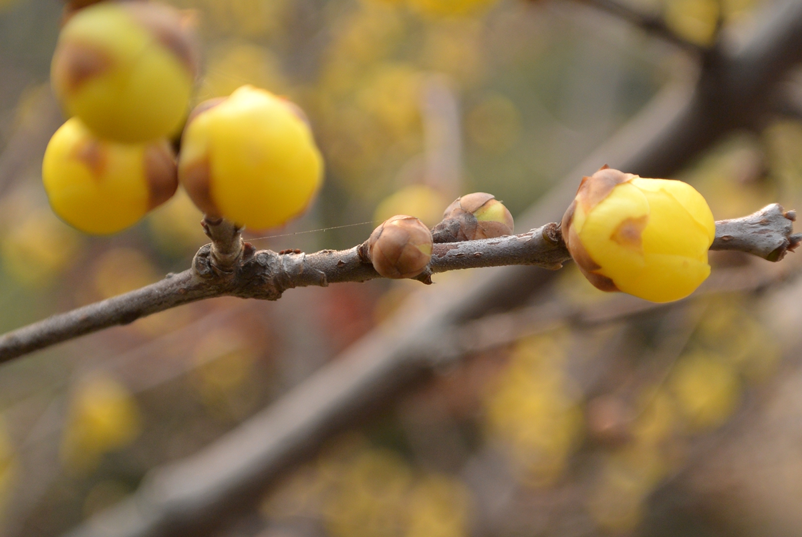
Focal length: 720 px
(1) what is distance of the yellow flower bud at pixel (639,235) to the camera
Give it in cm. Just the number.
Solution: 5.6
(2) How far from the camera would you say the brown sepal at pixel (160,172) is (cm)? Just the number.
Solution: 5.2
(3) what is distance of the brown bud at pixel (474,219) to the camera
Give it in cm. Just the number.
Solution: 6.7
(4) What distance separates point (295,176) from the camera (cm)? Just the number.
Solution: 4.8
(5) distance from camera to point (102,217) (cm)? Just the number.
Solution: 5.4
